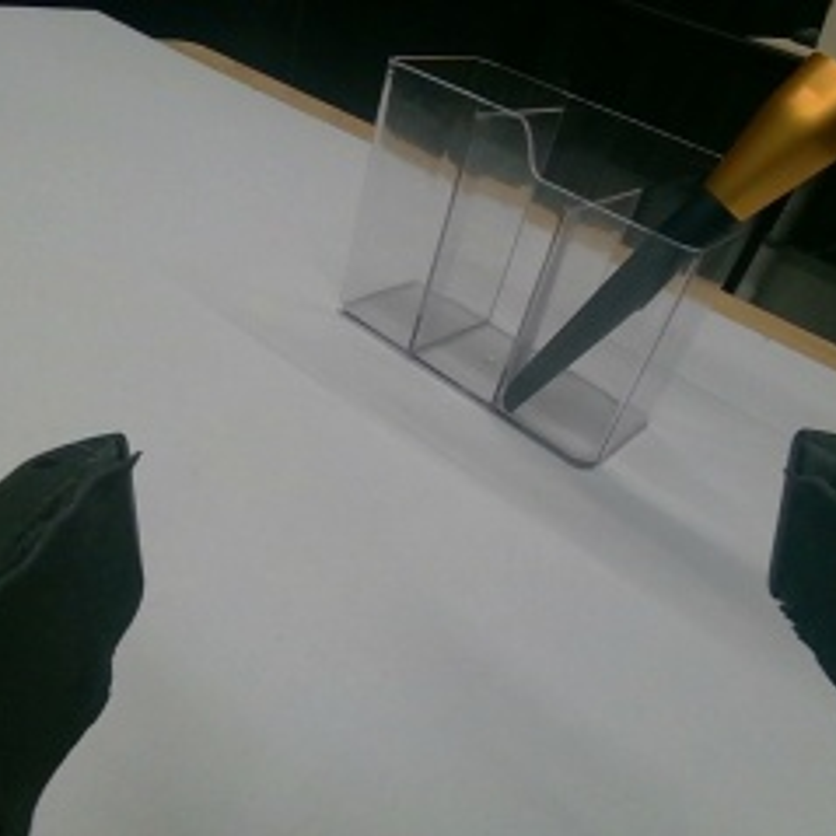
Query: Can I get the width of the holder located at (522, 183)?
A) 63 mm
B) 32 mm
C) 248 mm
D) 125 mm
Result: D
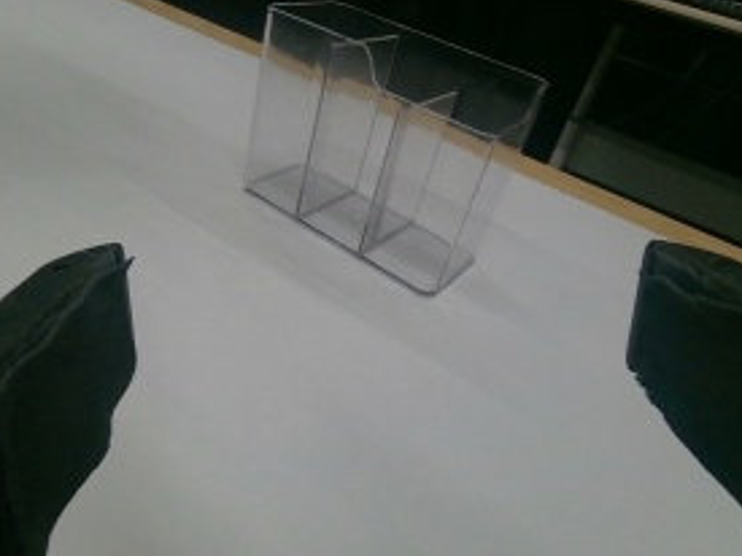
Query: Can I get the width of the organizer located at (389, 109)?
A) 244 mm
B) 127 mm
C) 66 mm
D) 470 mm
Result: B
